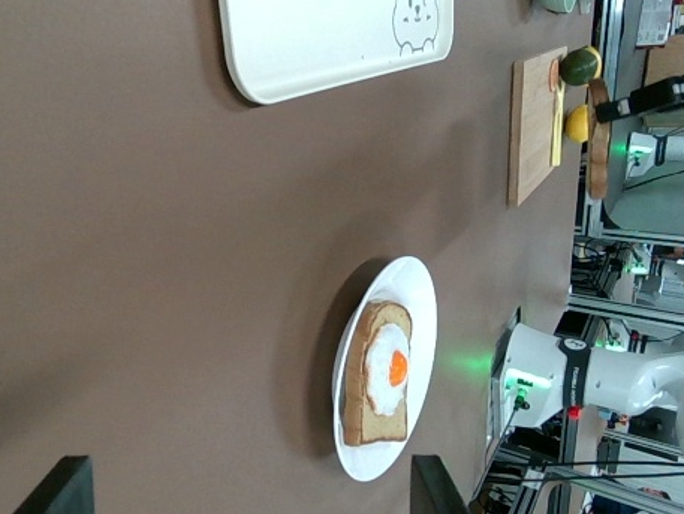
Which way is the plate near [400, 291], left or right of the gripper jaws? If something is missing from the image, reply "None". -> right
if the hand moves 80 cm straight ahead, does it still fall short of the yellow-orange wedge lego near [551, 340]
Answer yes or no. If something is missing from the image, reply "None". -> None
